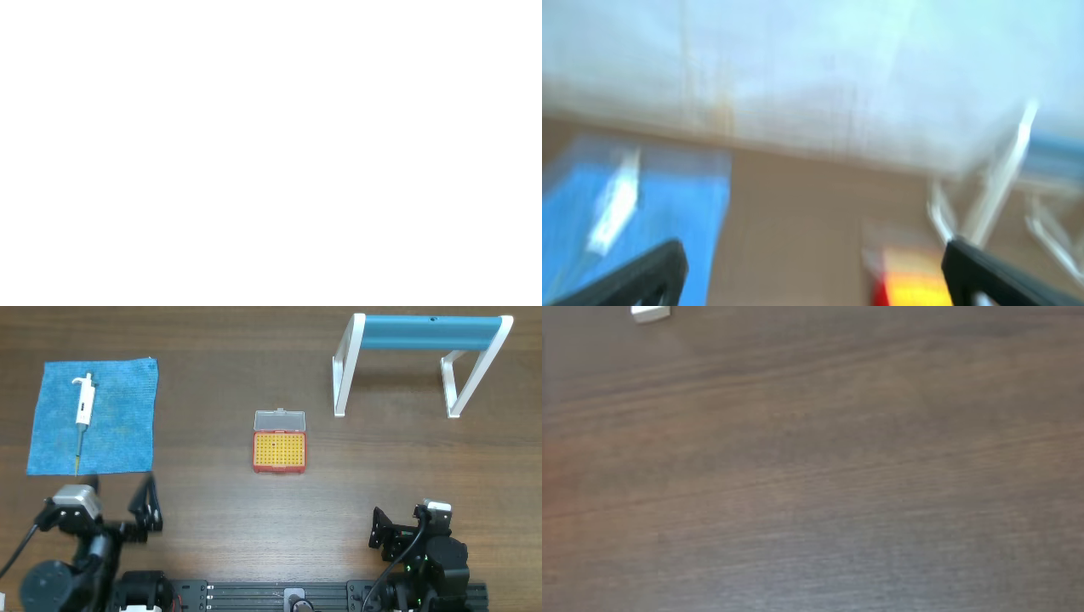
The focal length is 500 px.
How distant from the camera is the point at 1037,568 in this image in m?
0.242

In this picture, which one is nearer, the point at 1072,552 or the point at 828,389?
the point at 1072,552

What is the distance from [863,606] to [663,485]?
13.3cm

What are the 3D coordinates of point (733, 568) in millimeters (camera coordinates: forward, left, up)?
(256, 42, -57)

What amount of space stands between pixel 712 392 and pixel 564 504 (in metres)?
0.115

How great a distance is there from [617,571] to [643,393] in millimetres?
122

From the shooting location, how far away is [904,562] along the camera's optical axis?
24.9cm

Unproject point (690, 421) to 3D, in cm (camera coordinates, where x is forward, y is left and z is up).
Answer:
(30.8, 7.7, 2.3)

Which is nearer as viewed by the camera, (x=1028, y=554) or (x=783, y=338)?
(x=1028, y=554)

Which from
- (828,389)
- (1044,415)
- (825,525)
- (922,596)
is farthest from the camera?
(828,389)

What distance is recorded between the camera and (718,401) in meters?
0.313

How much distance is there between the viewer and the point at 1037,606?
0.233m

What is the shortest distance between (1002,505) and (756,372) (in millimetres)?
164

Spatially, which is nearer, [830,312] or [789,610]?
[789,610]

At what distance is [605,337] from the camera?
35.6 centimetres

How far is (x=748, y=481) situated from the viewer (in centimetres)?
28.1

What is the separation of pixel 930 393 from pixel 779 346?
0.331 ft

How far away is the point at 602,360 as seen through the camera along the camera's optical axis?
0.344m

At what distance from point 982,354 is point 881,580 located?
0.150 m

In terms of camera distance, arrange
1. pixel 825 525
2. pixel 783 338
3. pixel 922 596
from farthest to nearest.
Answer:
1. pixel 783 338
2. pixel 825 525
3. pixel 922 596

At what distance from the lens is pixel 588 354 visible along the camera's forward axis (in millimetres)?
348

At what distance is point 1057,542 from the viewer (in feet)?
0.812

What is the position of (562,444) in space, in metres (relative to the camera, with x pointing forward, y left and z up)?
(0.310, 0.163, 0.010)
